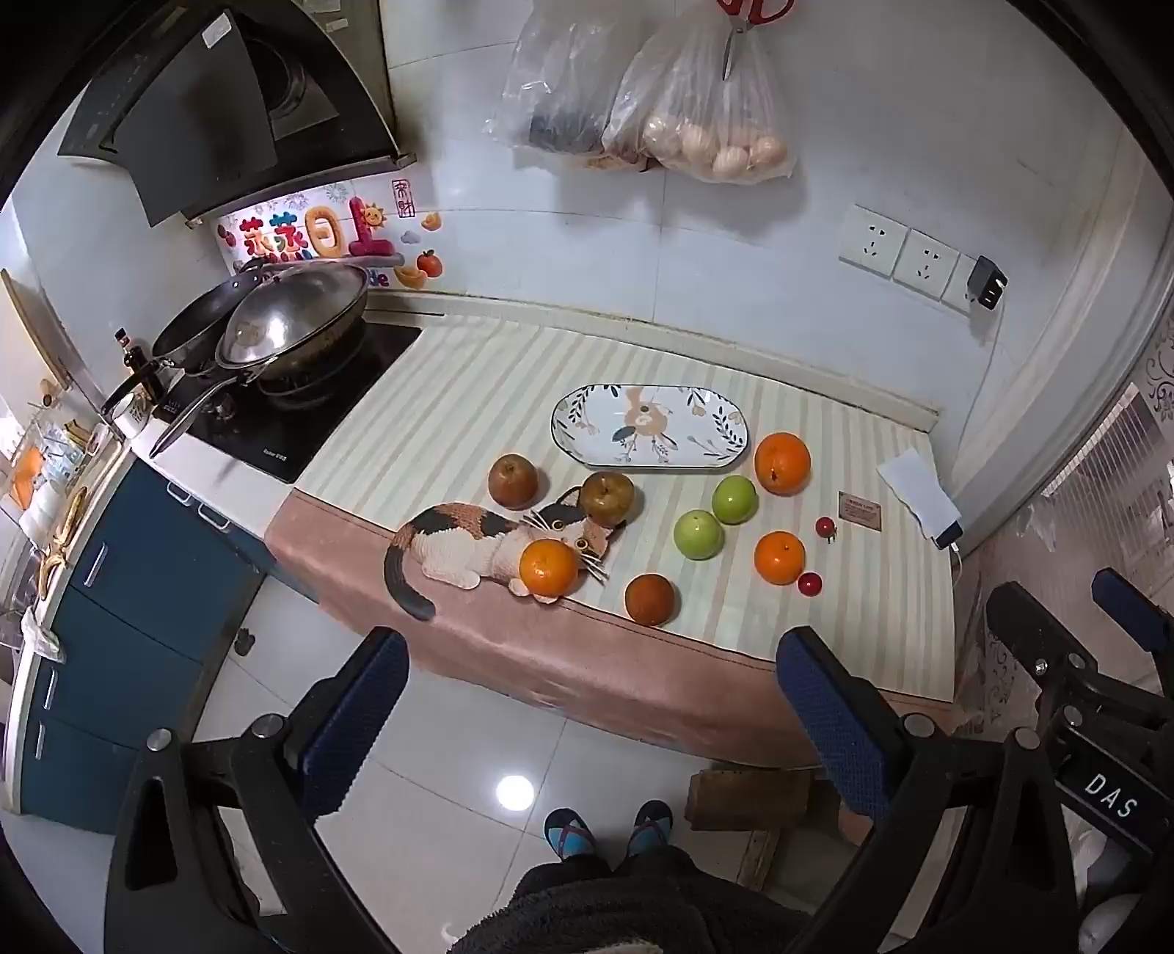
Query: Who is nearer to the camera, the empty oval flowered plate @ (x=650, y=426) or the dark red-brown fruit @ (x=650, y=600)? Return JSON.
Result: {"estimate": "dark red-brown fruit"}
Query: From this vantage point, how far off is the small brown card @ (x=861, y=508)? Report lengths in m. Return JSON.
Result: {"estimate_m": 0.568}
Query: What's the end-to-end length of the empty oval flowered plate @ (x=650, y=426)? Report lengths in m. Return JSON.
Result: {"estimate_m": 0.284}
